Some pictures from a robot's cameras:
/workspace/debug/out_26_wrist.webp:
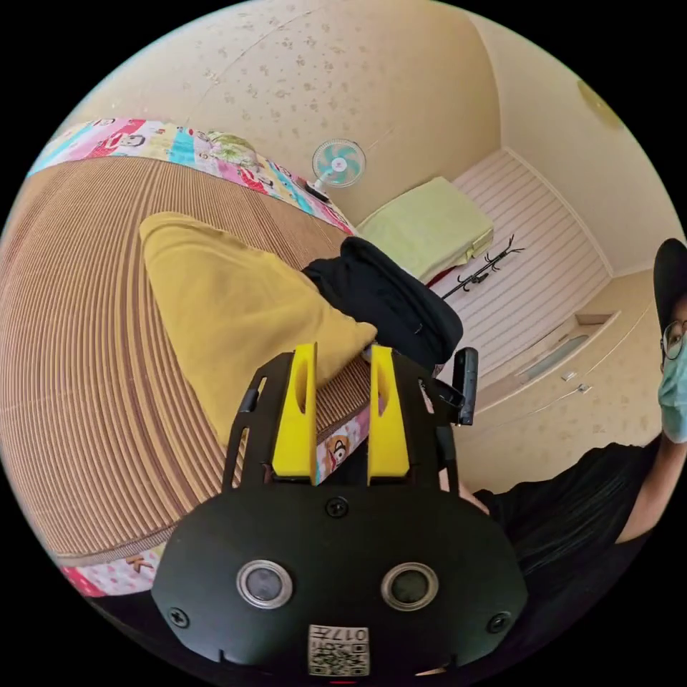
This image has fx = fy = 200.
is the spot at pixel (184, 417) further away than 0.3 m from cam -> Nope
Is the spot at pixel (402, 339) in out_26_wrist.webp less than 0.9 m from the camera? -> Yep
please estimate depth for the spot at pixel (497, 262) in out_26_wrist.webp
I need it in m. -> 2.052
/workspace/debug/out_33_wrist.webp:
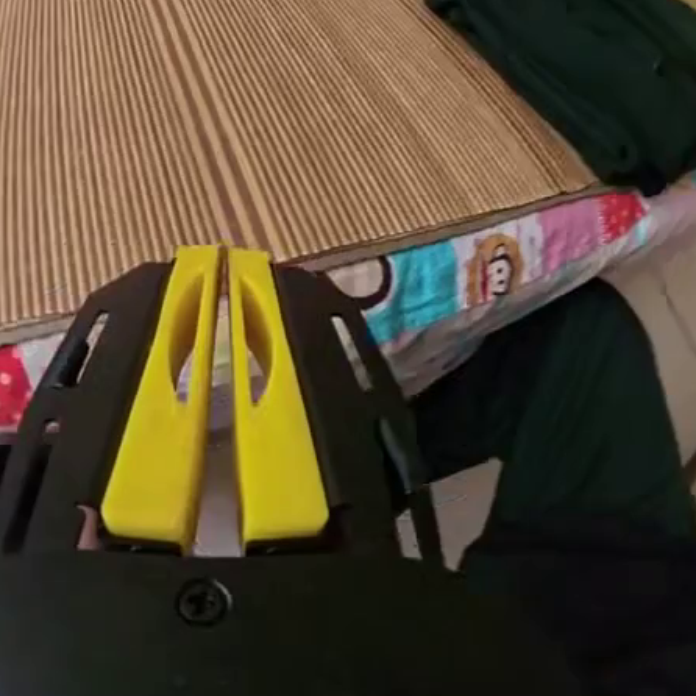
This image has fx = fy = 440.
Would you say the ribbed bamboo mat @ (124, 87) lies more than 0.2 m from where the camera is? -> Yep
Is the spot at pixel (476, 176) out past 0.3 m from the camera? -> Yep
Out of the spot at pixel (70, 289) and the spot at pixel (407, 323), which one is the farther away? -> spot at pixel (407, 323)
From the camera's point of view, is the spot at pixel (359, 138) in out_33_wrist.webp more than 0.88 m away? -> Nope
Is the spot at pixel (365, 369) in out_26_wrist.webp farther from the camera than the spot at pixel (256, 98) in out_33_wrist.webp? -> Yep
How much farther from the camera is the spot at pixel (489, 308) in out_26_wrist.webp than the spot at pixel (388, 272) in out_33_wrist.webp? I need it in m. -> 1.861
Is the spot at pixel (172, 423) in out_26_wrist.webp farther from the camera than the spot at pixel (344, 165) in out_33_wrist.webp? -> Nope
